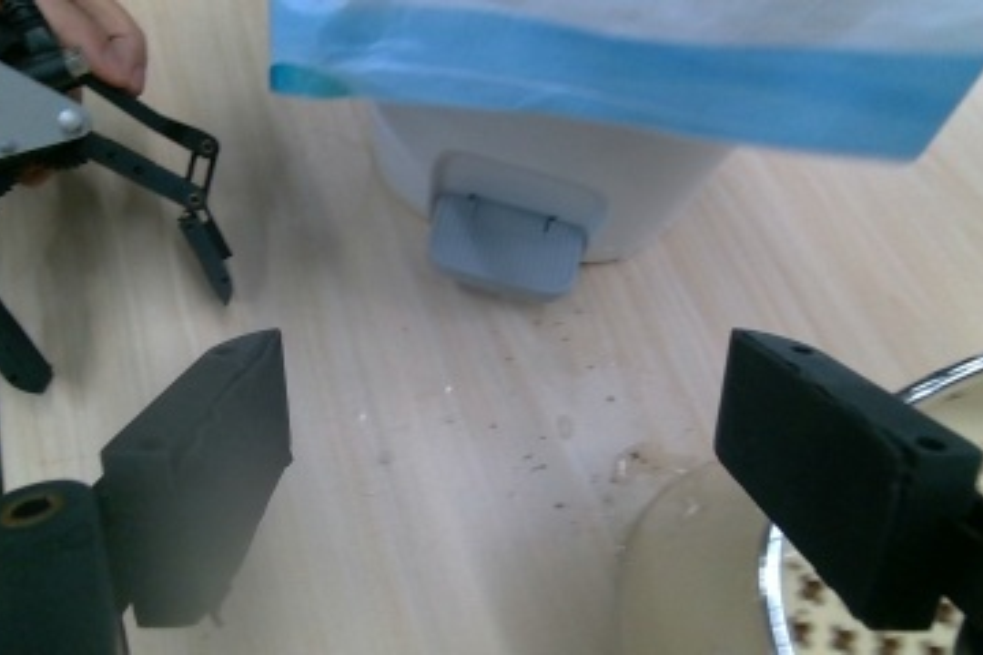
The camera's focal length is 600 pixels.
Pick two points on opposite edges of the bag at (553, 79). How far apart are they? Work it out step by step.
Actual size ~ 14.2 cm
Edges: (271, 79), (976, 79)
Apparent size = 976 - 271 = 705 px
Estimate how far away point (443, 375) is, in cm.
27.3
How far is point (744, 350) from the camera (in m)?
0.093
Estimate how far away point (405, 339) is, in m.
0.278
